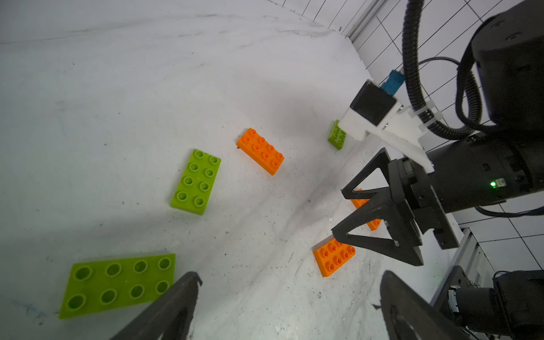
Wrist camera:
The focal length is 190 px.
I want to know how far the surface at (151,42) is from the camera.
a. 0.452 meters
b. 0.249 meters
b
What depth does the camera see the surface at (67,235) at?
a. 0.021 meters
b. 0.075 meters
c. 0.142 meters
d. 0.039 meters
c
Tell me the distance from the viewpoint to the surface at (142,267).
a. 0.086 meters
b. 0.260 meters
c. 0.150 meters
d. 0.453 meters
c
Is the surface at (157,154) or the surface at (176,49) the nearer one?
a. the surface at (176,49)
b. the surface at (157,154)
b
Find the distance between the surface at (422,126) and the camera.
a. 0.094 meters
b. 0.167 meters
b
